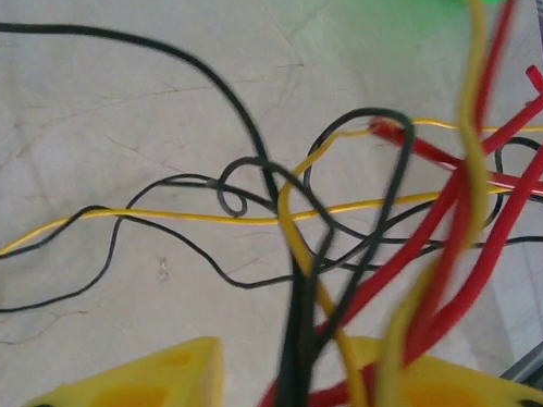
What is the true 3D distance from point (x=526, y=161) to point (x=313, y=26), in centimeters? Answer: 35.6 cm
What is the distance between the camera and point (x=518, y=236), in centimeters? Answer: 46.7 cm
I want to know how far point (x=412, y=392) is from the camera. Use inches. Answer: 2.8 in
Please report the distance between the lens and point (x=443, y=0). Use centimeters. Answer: 40.7 cm
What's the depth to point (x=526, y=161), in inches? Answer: 19.7 in
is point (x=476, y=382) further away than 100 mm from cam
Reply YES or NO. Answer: NO
